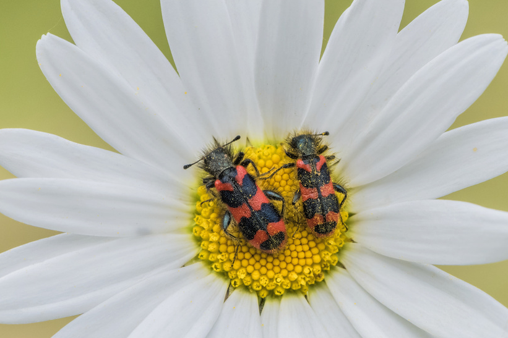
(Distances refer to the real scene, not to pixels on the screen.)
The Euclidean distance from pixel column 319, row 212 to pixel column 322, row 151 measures 6 millimetres.
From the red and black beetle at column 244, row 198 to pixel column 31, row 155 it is 20 millimetres.
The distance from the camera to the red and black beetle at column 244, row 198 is 82 millimetres.
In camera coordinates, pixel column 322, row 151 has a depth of 83 millimetres.
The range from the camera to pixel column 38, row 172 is 77 millimetres.
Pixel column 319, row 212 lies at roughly 82 millimetres from the camera.
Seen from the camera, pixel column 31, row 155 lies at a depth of 76 millimetres.
